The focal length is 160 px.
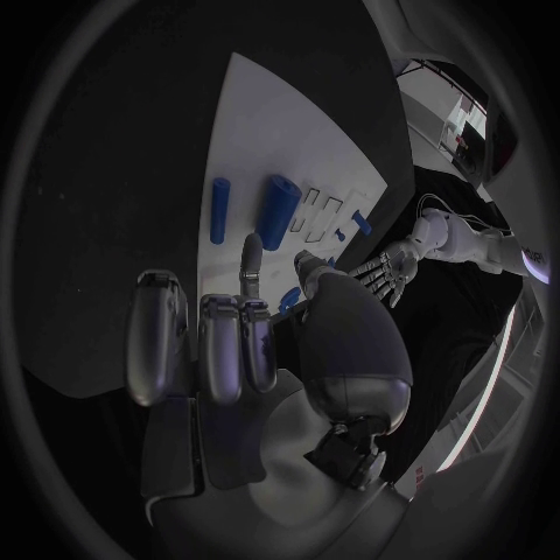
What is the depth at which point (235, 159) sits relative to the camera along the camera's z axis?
0.354 feet

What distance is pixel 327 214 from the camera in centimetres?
20.6

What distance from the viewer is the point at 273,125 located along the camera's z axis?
0.340ft

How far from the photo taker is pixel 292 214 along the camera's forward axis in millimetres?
144

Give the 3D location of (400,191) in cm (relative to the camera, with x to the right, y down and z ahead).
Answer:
(38.9, -22.0, 37.2)

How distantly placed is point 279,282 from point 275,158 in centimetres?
19.8

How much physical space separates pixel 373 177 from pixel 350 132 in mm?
133

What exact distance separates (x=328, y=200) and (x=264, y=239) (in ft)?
0.317

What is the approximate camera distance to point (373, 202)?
306 millimetres

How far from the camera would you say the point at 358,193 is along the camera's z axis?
0.242m

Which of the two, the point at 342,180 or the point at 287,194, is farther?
the point at 342,180

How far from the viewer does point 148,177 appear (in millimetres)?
80

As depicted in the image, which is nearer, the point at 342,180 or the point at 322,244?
the point at 342,180

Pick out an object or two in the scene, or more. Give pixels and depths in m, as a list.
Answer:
- cylinder (277,210): 0.137 m

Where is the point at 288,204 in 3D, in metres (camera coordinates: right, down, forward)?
(0.011, -0.053, 0.134)

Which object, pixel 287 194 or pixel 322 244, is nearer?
pixel 287 194

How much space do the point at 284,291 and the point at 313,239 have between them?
14.1 cm

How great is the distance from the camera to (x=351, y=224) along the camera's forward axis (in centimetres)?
31.0
